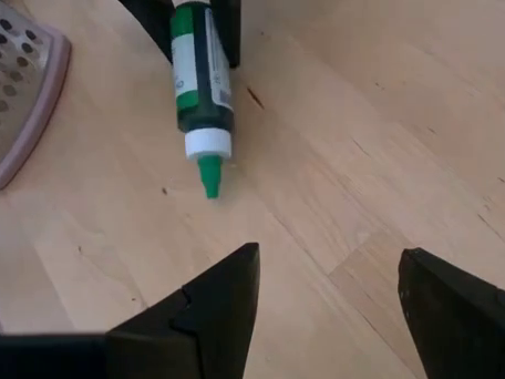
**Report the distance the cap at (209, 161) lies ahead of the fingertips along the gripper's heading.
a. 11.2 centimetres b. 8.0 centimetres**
a. 11.2 centimetres

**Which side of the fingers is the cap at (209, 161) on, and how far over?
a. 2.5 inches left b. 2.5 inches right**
a. 2.5 inches left

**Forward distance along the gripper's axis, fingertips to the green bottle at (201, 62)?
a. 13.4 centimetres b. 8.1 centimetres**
a. 13.4 centimetres

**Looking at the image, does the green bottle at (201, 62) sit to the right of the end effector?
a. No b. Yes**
a. No

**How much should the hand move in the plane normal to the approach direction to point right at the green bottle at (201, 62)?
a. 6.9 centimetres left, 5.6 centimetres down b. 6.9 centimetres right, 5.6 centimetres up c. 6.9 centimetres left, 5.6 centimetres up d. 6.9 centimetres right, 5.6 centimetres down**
c. 6.9 centimetres left, 5.6 centimetres up

